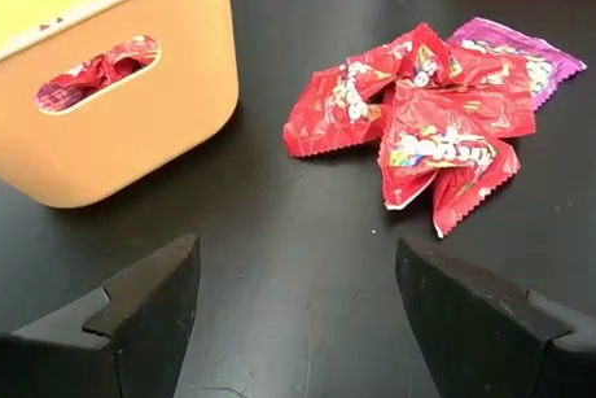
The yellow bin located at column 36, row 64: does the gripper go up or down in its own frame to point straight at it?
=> Up
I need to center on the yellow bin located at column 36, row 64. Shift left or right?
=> Left
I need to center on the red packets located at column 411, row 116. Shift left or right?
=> Right
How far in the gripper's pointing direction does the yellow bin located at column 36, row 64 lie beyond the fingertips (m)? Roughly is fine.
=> 0.08 meters
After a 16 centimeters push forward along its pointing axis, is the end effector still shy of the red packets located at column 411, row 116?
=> No
